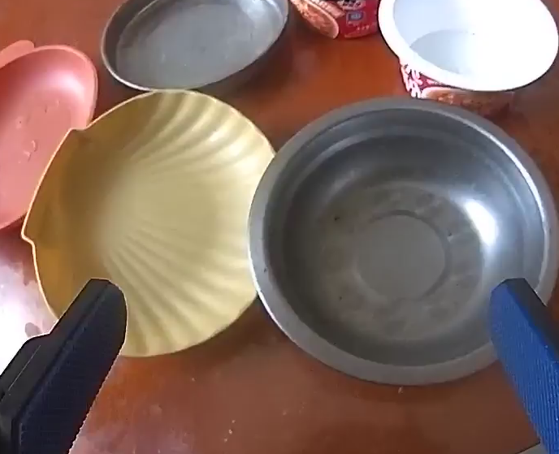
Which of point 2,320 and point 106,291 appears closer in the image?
point 106,291

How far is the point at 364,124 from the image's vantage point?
0.250 m

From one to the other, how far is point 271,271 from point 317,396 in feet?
0.224

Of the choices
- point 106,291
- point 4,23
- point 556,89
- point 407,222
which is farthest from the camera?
point 4,23

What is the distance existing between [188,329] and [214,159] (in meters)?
0.097

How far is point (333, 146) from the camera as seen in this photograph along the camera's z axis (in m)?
0.252

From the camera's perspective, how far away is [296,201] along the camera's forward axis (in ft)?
0.810

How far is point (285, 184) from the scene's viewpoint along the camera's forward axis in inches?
9.41

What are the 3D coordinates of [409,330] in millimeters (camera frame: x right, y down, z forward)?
(63, 53, 239)

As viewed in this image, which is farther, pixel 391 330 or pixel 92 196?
pixel 92 196

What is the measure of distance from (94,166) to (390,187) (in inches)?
6.67

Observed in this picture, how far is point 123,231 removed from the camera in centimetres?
27.3

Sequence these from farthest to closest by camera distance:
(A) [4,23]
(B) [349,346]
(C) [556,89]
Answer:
1. (A) [4,23]
2. (C) [556,89]
3. (B) [349,346]

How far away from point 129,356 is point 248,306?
0.205 feet

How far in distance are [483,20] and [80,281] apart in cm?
29.7

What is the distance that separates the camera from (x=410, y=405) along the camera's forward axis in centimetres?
22.5

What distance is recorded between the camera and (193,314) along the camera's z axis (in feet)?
0.808

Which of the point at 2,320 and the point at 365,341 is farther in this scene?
the point at 2,320

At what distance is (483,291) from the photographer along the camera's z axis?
0.240 metres

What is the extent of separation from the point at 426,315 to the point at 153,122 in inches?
7.35

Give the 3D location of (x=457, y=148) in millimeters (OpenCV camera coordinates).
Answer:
(92, -39, 247)

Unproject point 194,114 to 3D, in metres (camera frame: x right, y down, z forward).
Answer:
(-0.049, -0.064, 0.282)

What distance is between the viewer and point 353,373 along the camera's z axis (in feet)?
0.640
